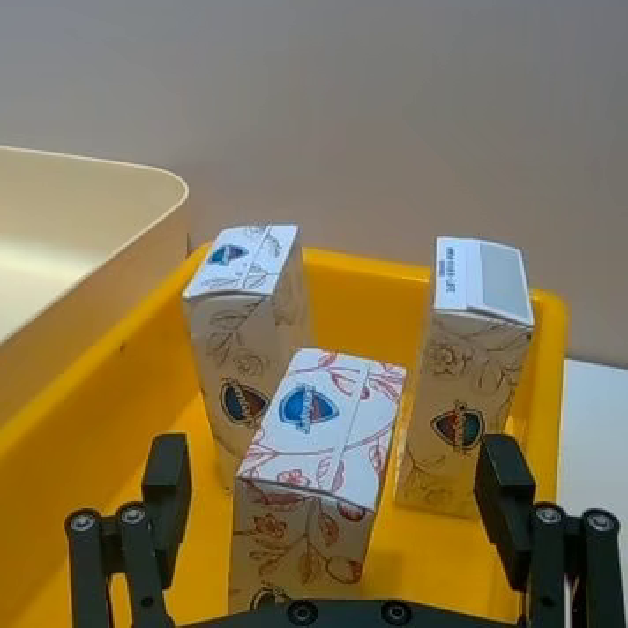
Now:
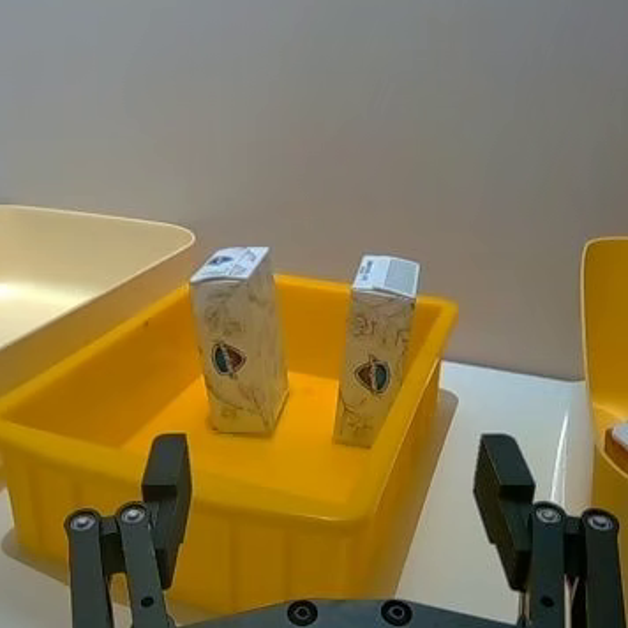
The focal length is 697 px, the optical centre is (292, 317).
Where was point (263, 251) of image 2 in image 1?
[290, 234]
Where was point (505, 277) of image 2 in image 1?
[616, 247]
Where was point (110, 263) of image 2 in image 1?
[81, 218]
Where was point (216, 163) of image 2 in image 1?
[215, 85]
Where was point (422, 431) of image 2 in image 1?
hidden
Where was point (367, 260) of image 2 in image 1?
[445, 246]
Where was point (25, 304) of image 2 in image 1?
out of view
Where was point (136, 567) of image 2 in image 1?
on the gripper
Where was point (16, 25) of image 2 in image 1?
out of view
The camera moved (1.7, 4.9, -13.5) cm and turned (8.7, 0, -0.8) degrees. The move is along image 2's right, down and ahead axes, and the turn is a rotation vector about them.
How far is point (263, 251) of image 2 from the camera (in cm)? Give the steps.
In image 1: (290, 234)
Lens distortion: small
Without the rotation = (290, 234) rotated by (-8.7, 0, 0.8) degrees = (290, 340)
Parallax in y = 340 - 251 = 89 px
Pixels from centre = 340 - 317 = 23 px
Depth = (focal length * move down - pixels from centre * move ahead) / parallax = (697 * 4.9 - 23 * (-13.5)) / 89 = (3415.3 - (-310.5)) / 89 = 3725.8 / 89 = 41.9 cm
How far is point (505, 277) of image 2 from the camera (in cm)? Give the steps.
In image 1: (616, 247)
Lens distortion: small
Without the rotation = (616, 247) rotated by (-8.7, 0, 0.8) degrees = (615, 358)
Parallax in x = 615 - 505 = 110 px
Pixels from centre = 615 - 292 = 323 px
Depth = (focal length * move right - pixels from centre * move ahead) / parallax = (697 * 1.7 - 323 * (-13.5)) / 110 = (1184.9 - (-4360.5)) / 110 = 5545.4 / 110 = 50.4 cm
